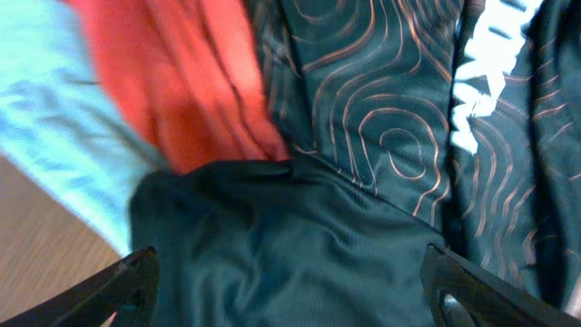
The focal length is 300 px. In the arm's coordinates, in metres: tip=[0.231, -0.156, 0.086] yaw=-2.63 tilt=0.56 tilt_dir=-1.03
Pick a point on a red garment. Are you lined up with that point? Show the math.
Red garment: pixel (172, 45)
Where the gripper would land: (290, 240)
Offset right in the image ≈ -0.073 m
Offset up in the image ≈ 0.118 m
Image right, in the arm's axes = (cos(yaw), sin(yaw)) = (cos(-2.63), sin(-2.63)) = (-0.872, -0.490)
Image up, in the arm's axes = (-sin(yaw), cos(yaw)) = (0.490, -0.872)
Move = offset right · image right + offset up · image up = -0.073 · (-0.872, -0.490) + 0.118 · (0.490, -0.872) = (0.121, -0.067) m
Goal = tip + move = (0.231, -0.156) + (0.121, -0.067) = (0.352, -0.223) m
Length of the move = √(0.121² + (-0.067)²) = 0.138 m
Lined up (within 0.02 m)? 0.138 ≥ 0.02, so no
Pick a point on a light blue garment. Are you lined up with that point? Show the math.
Light blue garment: pixel (69, 142)
Where the gripper would land: (290, 240)
Offset right in the image ≈ -0.148 m
Offset up in the image ≈ 0.060 m
Image right, in the arm's axes = (cos(yaw), sin(yaw)) = (cos(-2.63), sin(-2.63)) = (-0.872, -0.490)
Image up, in the arm's axes = (-sin(yaw), cos(yaw)) = (0.490, -0.872)
Move = offset right · image right + offset up · image up = -0.148 · (-0.872, -0.490) + 0.060 · (0.490, -0.872) = (0.158, 0.020) m
Goal = tip + move = (0.231, -0.156) + (0.158, 0.020) = (0.389, -0.136) m
Length of the move = √(0.158² + 0.020²) = 0.159 m
Lined up (within 0.02 m)? 0.159 ≥ 0.02, so no
